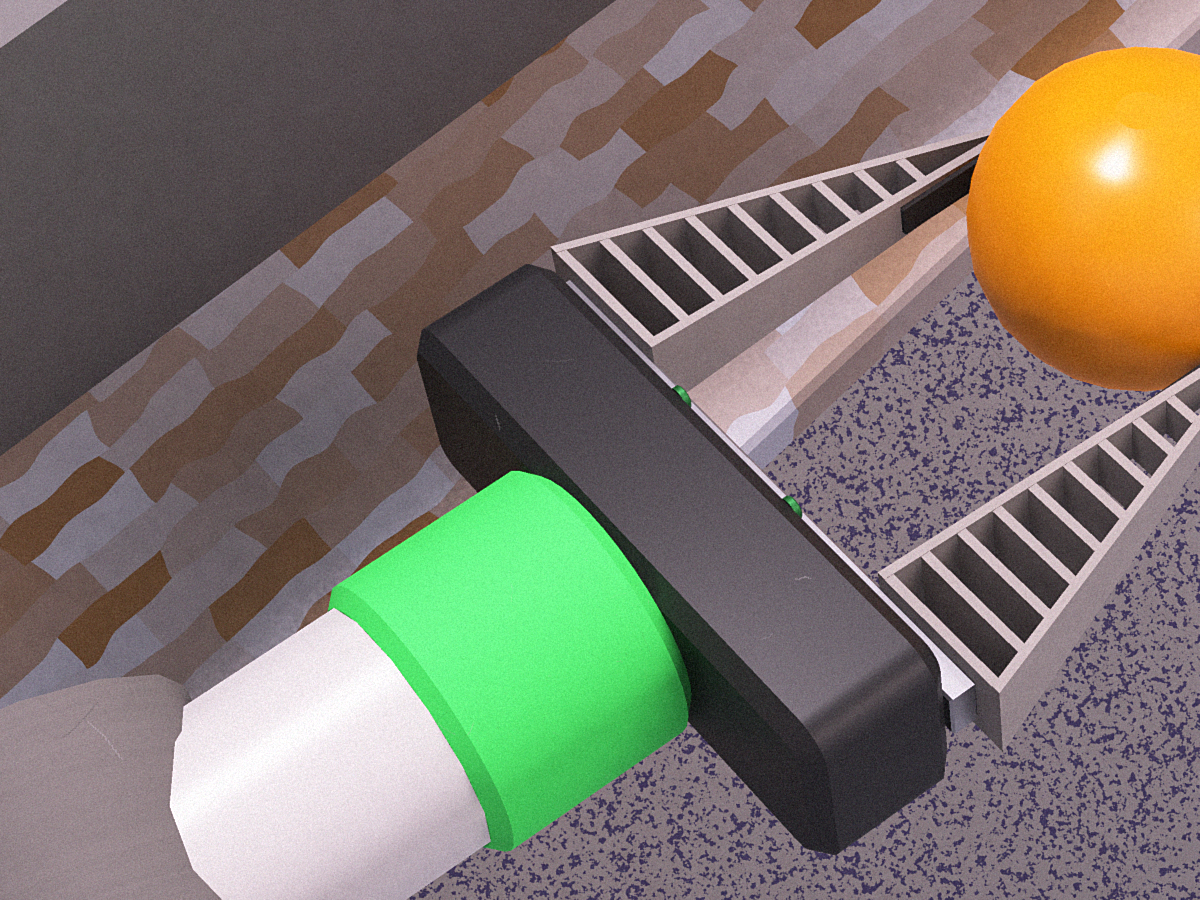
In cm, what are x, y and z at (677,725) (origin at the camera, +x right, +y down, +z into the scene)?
(1.4, 5.0, 61.0)

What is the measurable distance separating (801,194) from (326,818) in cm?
17.1

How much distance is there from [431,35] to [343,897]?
22.2 centimetres

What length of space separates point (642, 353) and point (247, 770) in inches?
4.86

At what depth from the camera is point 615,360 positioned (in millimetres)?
628

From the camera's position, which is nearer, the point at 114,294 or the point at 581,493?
the point at 581,493

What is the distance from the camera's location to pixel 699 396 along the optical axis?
29.79 inches

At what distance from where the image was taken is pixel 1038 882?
1.402 meters

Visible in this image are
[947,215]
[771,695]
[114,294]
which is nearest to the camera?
[771,695]

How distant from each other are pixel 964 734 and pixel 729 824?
0.354 ft

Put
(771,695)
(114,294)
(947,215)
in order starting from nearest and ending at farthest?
(771,695) → (114,294) → (947,215)

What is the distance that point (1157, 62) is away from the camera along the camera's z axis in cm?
63.8

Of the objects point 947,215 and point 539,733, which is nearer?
point 539,733

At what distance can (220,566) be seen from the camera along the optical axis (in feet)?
2.439

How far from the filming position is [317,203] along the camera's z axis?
76.0cm

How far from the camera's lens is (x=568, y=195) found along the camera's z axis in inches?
30.38

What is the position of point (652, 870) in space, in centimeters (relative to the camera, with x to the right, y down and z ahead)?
(2.2, 17.7, 140.2)

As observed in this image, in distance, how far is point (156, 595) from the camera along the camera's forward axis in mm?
741

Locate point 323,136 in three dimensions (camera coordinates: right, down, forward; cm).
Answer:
(-6.1, -6.9, 73.1)

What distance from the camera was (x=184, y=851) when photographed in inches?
22.52

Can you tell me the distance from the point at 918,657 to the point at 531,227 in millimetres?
220
